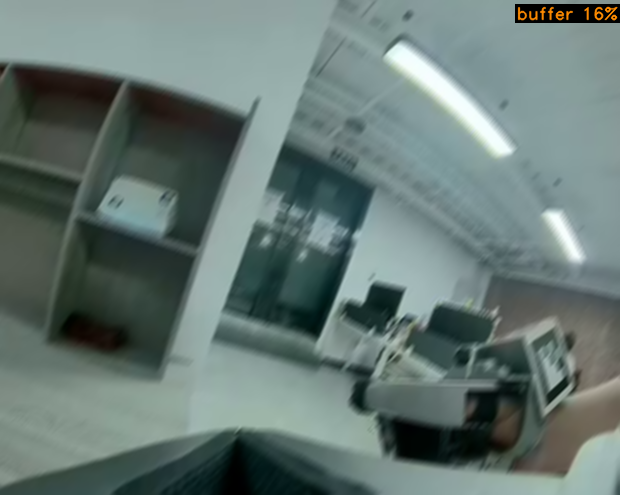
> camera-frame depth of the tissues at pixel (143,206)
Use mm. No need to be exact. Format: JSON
{"estimate_mm": 426}
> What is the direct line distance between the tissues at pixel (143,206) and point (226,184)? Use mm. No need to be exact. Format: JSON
{"estimate_mm": 167}
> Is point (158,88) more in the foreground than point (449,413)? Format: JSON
{"estimate": false}
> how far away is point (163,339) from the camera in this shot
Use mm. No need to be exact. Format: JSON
{"estimate_mm": 529}
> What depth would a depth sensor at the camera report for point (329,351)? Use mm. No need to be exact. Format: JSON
{"estimate_mm": 3585}
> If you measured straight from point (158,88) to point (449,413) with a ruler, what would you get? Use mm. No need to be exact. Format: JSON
{"estimate_mm": 626}
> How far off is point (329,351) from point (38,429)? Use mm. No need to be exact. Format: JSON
{"estimate_mm": 3719}
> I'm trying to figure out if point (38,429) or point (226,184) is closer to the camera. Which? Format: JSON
{"estimate": "point (38,429)"}
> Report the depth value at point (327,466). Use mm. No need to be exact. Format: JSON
{"estimate_mm": 60}
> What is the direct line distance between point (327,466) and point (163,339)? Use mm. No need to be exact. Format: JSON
{"estimate_mm": 612}
